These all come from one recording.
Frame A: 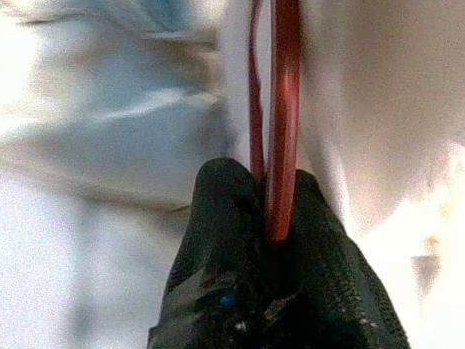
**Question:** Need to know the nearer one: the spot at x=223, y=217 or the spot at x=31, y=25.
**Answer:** Looking at the spot at x=223, y=217 and the spot at x=31, y=25, the camera sits closer to the spot at x=223, y=217.

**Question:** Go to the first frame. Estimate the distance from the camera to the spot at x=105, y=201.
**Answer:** Along the camera's viewing axis, the spot at x=105, y=201 is 7.5in out.

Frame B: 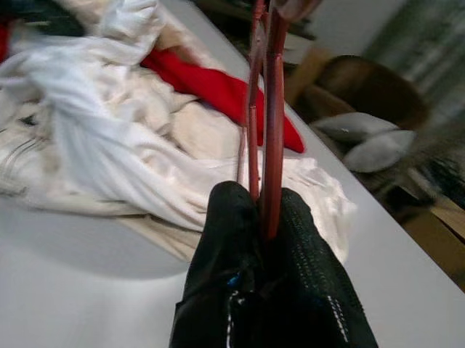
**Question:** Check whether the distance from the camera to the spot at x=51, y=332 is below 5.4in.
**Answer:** No

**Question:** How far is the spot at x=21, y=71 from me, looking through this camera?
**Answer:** The photo places the spot at x=21, y=71 at a depth of 12.0in.

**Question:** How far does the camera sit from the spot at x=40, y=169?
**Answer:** Along the camera's viewing axis, the spot at x=40, y=169 is 10.9in out.

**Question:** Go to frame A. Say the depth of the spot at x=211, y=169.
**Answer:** Seen from the camera, the spot at x=211, y=169 lies at a depth of 3.2in.

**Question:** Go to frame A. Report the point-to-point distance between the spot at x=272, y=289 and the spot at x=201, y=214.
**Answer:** The actual distance between the spot at x=272, y=289 and the spot at x=201, y=214 is close to 0.7in.

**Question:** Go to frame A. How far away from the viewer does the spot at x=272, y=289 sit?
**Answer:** The spot at x=272, y=289 has a depth from the camera of 2.5in.

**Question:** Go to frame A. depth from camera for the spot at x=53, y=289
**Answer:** The camera sees the spot at x=53, y=289 at a depth of 6.4in.

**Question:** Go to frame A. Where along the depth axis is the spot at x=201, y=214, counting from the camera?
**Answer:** Looking through the camera, the spot at x=201, y=214 is about 2.8in away.

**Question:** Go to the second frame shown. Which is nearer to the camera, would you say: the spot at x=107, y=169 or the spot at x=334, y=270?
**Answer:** Between the spot at x=107, y=169 and the spot at x=334, y=270, the lens is nearest to the spot at x=334, y=270.

